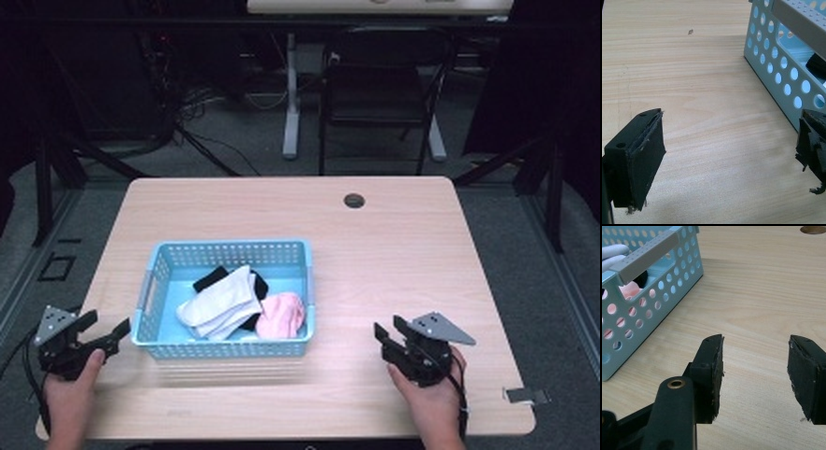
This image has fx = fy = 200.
i need the depth for the point at (x=730, y=317)
[a] 17.3 inches
[b] 9.0 inches
[c] 4.6 inches
[d] 33.3 inches
-> b
Determine whether the point at (x=660, y=252) or the point at (x=716, y=363) is closer to the camera.
[a] the point at (x=660, y=252)
[b] the point at (x=716, y=363)
-> b
In this picture, how far from the camera is the point at (x=809, y=432)?
[a] 5.2 inches
[b] 10.2 inches
-> a
How far does the camera sit from the point at (x=628, y=297)?
[a] 19.8 inches
[b] 9.5 inches
-> b
How far off is the point at (x=603, y=339) from whoever took this picture?
[a] 3.8 inches
[b] 7.1 inches
-> b
Camera-to-point at (x=735, y=396) range?
[a] 3.4 inches
[b] 6.4 inches
-> b
